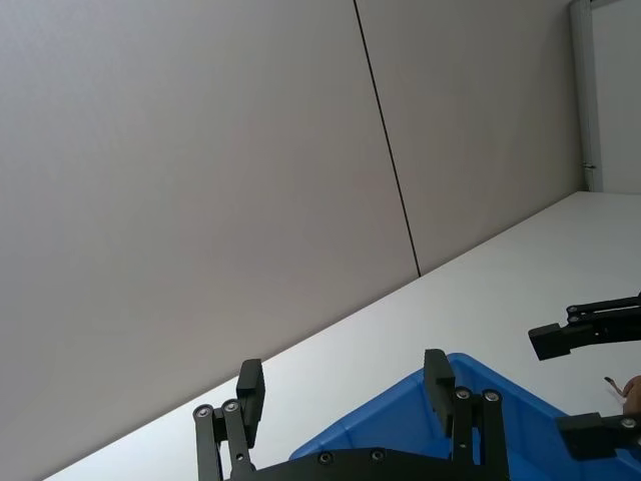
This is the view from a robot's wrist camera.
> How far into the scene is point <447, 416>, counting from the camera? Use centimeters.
Its depth is about 15 centimeters.
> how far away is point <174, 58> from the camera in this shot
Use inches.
I'd estimate 18 inches.
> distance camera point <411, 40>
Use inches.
It's about 23 inches away.
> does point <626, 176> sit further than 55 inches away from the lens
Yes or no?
no
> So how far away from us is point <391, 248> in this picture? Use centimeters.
Point <391, 248> sits about 63 centimeters away.
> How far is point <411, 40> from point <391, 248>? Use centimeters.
About 31 centimeters, straight-line.
